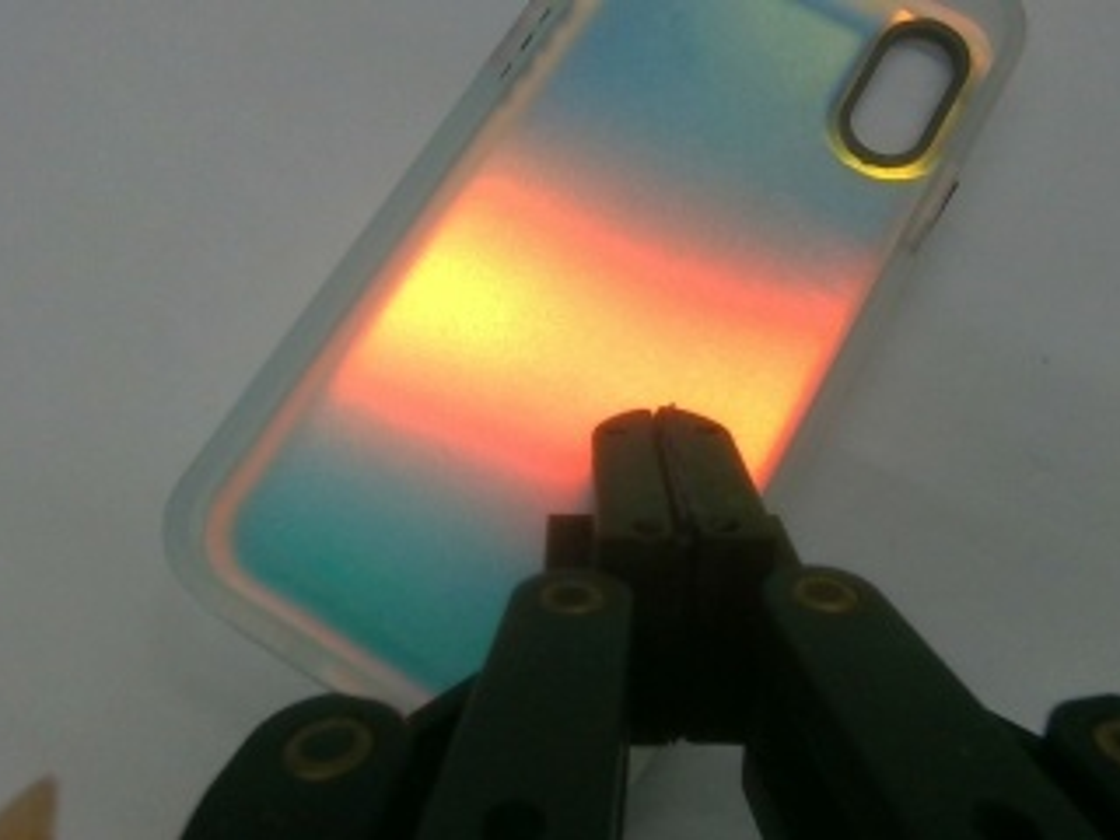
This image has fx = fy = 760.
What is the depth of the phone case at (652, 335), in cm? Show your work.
Actual span: about 7.7 cm
Edge pixels: (417, 163), (790, 436)
Span in pixels = sqrt((790 - 417)^2 + (436 - 163)^2) = 462 px
Depth = focal length * actual span / span in pixels = 760 * 7.7 / 462 = 12.7 cm
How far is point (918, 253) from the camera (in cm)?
12.7
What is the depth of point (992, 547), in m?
0.117
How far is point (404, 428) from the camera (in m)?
0.117
